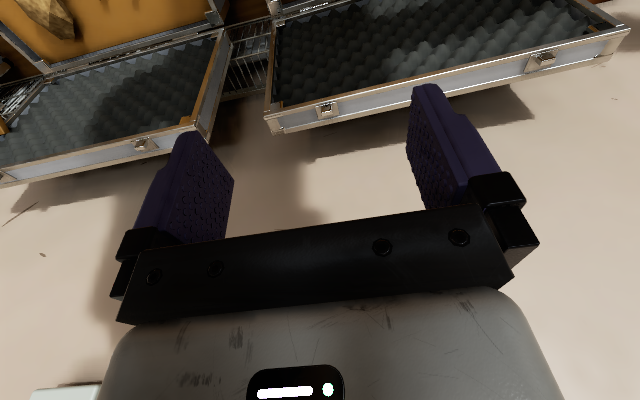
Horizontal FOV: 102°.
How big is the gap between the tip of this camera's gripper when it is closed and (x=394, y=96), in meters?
0.278

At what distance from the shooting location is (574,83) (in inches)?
17.79

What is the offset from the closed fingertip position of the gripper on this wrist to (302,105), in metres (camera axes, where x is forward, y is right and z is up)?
(0.235, -0.019, 0.103)

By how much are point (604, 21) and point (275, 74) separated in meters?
0.446

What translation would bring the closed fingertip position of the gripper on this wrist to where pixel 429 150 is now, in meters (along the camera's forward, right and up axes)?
(-0.031, 0.046, -0.011)

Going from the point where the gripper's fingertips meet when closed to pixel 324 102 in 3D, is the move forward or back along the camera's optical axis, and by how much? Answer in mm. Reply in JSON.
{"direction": "forward", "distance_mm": 230}

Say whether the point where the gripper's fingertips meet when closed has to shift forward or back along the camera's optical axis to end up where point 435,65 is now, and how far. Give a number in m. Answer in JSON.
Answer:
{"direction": "forward", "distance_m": 0.241}

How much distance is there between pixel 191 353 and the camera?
0.187 feet

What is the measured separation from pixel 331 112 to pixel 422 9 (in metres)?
0.288

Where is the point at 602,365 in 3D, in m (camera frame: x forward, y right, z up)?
(0.247, 0.267, -0.157)

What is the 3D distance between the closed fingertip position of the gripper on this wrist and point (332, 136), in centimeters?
38.0

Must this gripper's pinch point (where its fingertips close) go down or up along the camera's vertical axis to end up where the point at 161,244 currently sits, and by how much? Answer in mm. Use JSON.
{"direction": "down", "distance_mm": 44}

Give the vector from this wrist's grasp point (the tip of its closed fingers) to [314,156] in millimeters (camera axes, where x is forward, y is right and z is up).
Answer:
(347, -5, 50)

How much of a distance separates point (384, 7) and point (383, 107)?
0.881 ft

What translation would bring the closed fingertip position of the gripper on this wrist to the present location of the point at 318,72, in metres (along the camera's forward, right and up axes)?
(0.287, 0.003, 0.174)

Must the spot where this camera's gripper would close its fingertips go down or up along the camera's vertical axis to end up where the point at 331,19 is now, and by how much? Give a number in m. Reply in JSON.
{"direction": "up", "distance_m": 0.333}

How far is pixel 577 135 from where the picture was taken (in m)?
0.393

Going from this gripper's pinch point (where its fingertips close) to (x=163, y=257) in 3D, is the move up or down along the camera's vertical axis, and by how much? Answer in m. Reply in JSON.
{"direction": "down", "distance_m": 0.045}

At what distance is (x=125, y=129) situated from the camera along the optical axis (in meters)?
0.444

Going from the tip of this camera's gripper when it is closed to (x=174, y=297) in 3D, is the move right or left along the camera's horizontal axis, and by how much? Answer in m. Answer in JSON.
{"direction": "left", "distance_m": 0.032}
